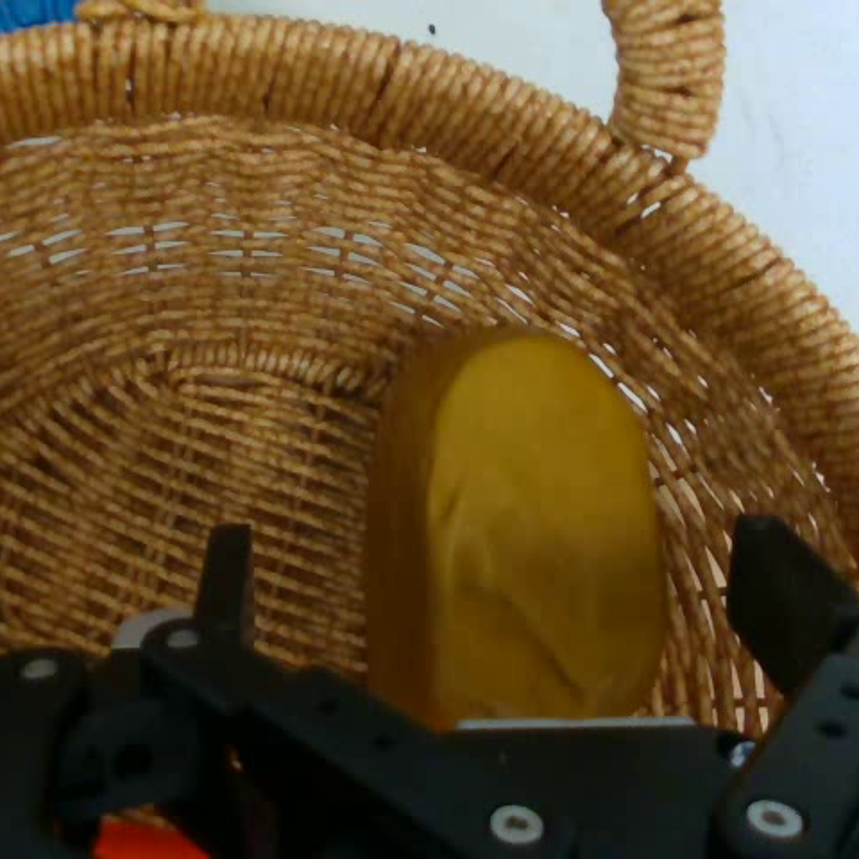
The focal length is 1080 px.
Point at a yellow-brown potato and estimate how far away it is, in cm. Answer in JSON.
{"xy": [528, 518], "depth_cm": 19.2}
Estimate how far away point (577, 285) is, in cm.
21.7
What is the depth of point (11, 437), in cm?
24.3
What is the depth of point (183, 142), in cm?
21.4
